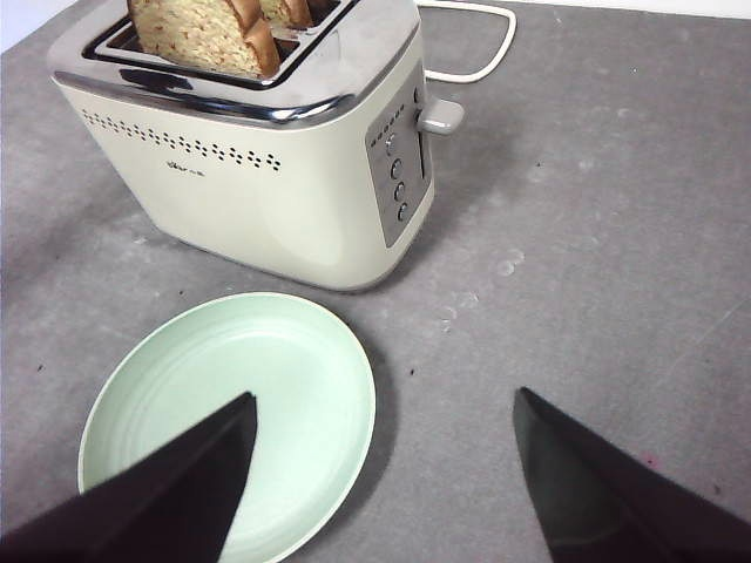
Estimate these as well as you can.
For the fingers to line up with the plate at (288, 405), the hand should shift 0.069 m to the left.
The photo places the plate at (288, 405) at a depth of 0.376 m.
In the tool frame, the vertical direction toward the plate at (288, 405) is down.
